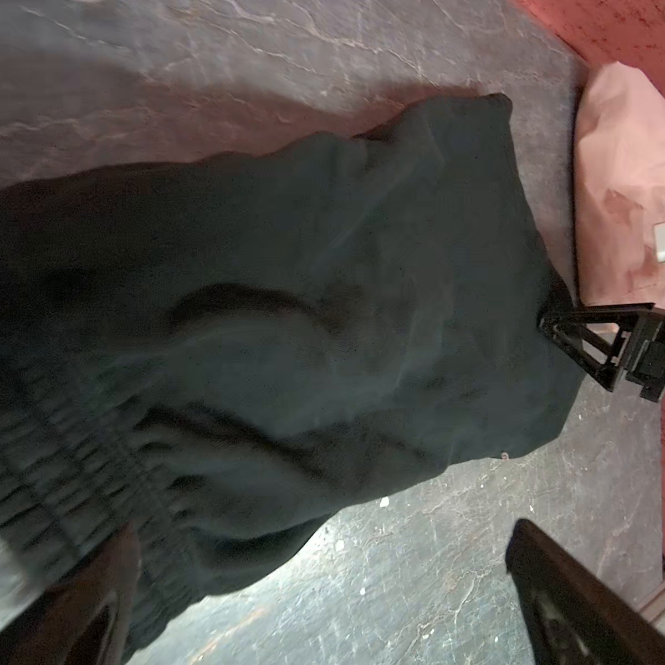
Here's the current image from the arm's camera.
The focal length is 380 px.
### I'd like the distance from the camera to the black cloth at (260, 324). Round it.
19 centimetres

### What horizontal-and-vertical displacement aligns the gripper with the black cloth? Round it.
3 centimetres left, 0 centimetres up

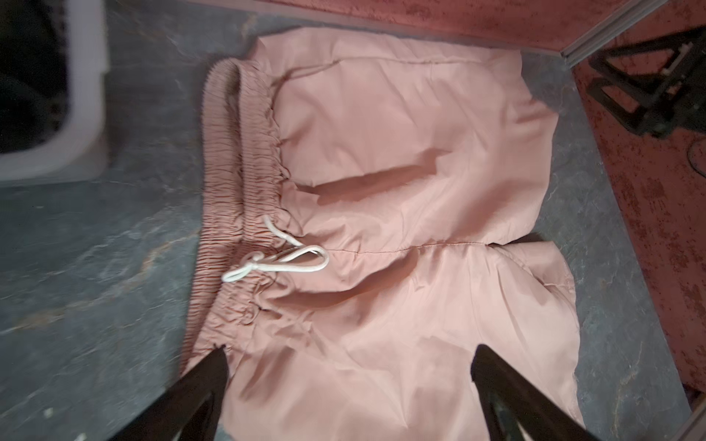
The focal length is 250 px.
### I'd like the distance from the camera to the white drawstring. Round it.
23 centimetres

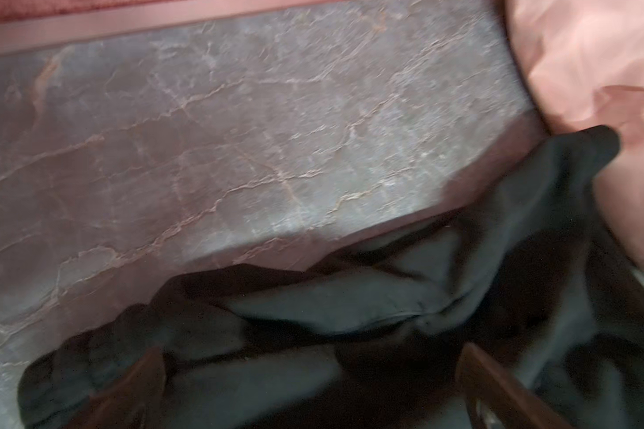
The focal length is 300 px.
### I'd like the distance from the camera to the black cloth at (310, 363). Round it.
15 centimetres

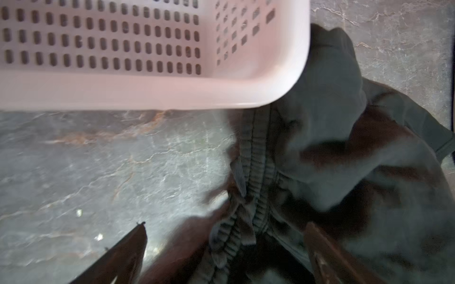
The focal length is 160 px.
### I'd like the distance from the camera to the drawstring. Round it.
18 centimetres

